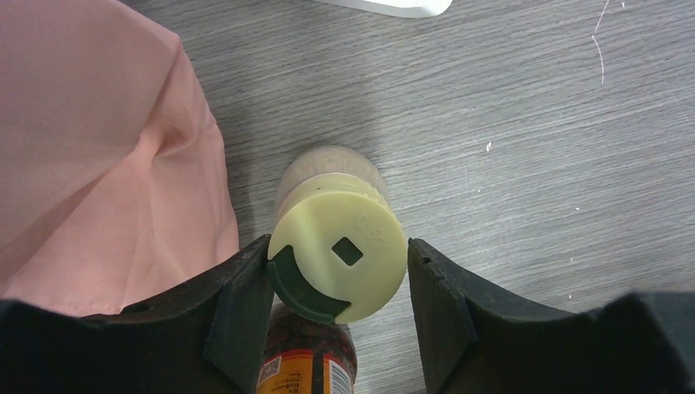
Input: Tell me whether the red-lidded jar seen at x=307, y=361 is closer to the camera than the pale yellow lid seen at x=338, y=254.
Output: no
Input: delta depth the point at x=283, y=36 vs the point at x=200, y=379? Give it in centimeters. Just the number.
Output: 12.9
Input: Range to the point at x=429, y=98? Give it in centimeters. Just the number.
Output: 21.2
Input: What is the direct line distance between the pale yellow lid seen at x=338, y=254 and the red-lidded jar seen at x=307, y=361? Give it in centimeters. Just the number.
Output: 9.8
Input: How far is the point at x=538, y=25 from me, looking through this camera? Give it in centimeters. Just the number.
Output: 20.7
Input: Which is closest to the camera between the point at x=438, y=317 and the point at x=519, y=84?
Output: point at x=438, y=317
